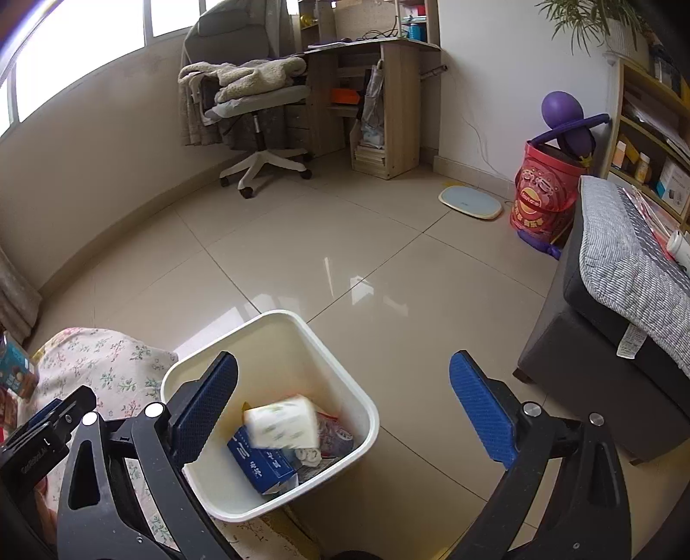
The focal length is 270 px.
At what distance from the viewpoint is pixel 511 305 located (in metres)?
0.65

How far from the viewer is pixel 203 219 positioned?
114.5cm

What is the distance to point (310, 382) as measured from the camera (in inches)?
16.92

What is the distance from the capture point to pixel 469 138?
3.454ft

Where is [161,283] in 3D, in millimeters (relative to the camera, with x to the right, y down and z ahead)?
(-702, 6, 843)

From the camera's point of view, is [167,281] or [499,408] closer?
[499,408]

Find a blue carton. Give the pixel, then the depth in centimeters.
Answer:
[261,463], 30.9 centimeters

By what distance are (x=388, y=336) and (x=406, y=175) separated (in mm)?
983

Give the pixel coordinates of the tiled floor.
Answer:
(345, 241)

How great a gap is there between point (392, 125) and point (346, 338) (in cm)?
99.9

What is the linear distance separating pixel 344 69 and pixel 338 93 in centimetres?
18.2

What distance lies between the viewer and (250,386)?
381mm

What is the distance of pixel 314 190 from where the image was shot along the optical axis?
122.3 centimetres

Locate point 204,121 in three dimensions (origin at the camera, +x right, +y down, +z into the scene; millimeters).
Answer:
(-776, -888, 1122)

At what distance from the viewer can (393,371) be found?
0.56 metres

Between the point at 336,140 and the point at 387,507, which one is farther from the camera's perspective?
the point at 336,140

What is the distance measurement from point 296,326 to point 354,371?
10.91 inches

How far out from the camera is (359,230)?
3.107 ft

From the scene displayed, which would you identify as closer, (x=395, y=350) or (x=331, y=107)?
(x=395, y=350)
